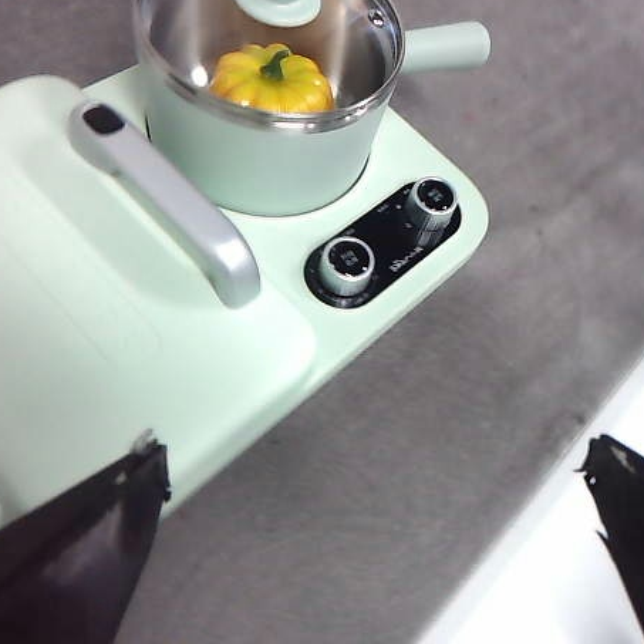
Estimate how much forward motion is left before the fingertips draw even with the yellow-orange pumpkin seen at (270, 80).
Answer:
The yellow-orange pumpkin seen at (270, 80) lies ahead of the gripper tips, along the gripper axis, by 300 mm.
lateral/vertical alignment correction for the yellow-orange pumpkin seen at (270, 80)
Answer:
To point right at the yellow-orange pumpkin seen at (270, 80), I need to shift 65 mm left and 61 mm up.
